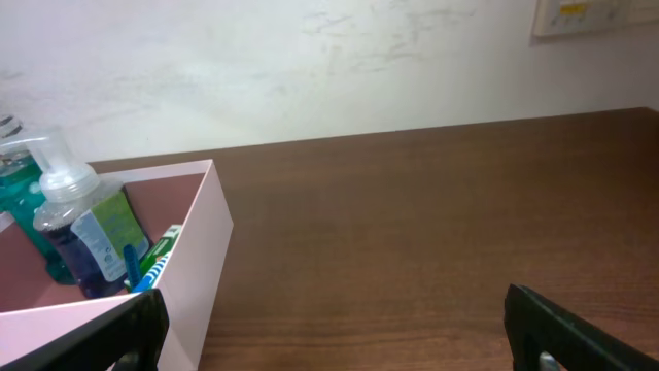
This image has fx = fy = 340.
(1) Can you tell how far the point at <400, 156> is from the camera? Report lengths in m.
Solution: approx. 0.54 m
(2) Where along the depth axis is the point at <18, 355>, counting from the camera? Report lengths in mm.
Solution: approx. 221 mm
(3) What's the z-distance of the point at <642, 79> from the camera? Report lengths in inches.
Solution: approx. 23 in
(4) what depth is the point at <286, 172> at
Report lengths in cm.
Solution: approx. 53 cm
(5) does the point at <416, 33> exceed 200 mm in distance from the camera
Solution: yes
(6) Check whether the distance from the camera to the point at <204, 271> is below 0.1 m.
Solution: no
